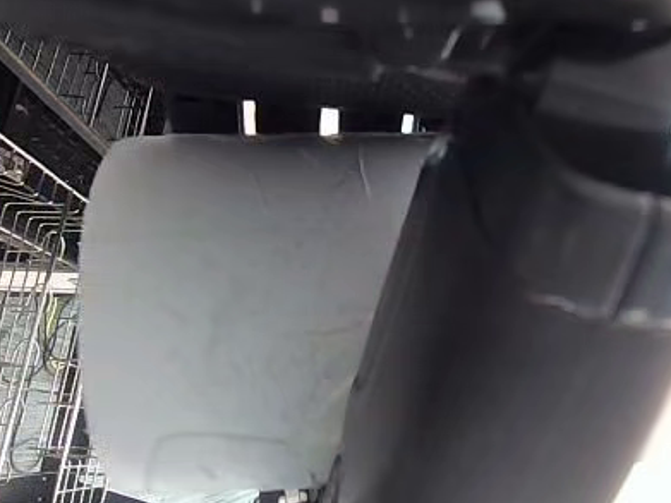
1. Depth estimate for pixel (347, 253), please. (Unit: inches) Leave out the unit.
3.4
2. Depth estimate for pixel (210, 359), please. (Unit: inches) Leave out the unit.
3.4
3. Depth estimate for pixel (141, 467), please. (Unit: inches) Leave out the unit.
3.5
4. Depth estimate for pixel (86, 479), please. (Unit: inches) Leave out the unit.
26.0
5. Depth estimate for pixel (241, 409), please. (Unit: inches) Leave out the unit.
3.4
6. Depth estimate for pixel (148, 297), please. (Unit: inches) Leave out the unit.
3.5
